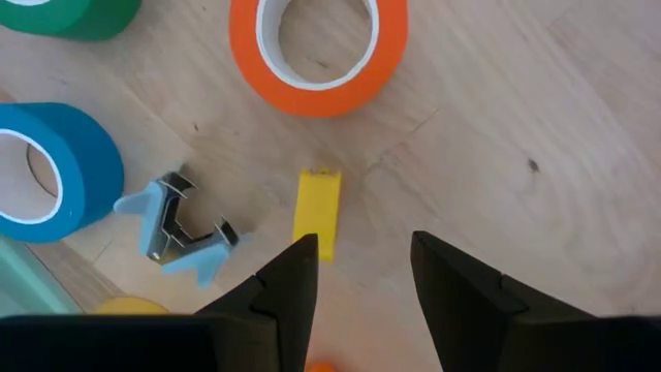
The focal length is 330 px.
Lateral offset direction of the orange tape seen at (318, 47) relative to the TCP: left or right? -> left
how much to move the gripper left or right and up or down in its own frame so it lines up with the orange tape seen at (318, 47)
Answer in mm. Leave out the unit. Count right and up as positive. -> [-16, 62]
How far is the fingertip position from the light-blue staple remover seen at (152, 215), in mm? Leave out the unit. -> 96
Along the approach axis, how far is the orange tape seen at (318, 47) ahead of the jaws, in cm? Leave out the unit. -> 5.7
